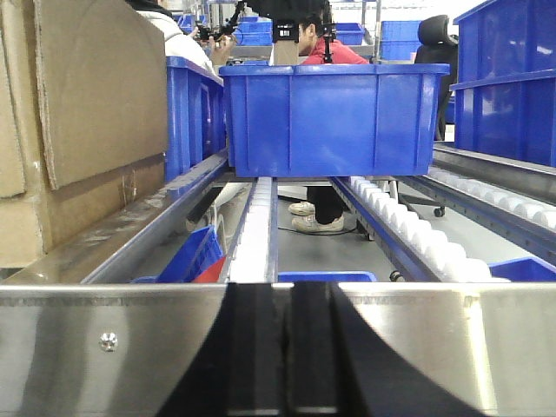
Order point (437,349) and point (199,145) by distance to the camera: which is closest? Format: JSON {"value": "point (437,349)"}
How far is point (53,88) from where the picture was taken? (in centimetres) Round it. Format: JSON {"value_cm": 28}
Let me know how far beyond point (528,291) point (3,175) sits along the viewing direction. (in centimetres) Round it. Format: JSON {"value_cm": 7}
